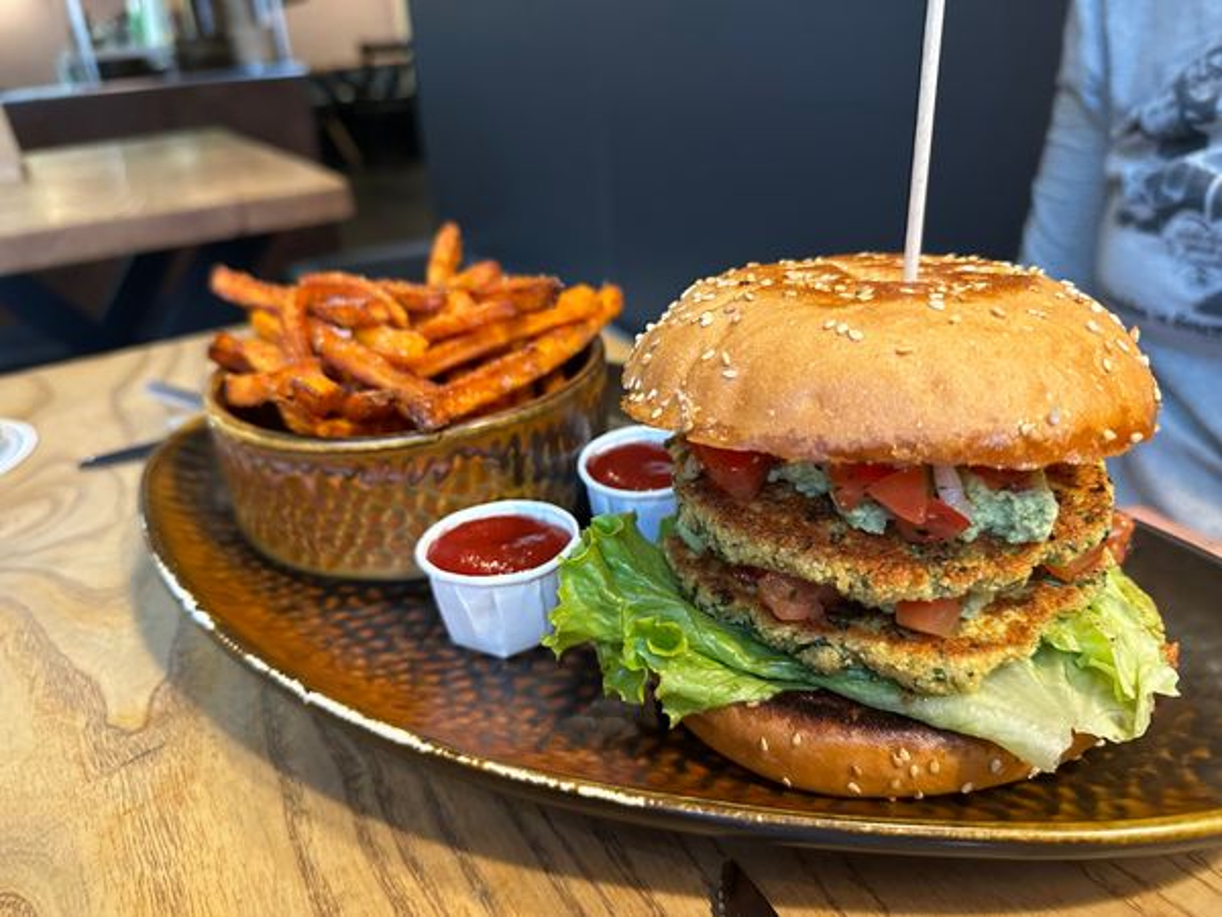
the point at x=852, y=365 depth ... 13.3 inches
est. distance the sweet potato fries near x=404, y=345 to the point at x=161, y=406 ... 7.6 inches
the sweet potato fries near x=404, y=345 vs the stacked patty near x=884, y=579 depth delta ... 4.1 inches
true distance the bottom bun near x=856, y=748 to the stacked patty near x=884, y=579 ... 1.5 inches
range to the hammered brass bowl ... 17.1 inches
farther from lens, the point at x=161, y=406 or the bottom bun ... the point at x=161, y=406
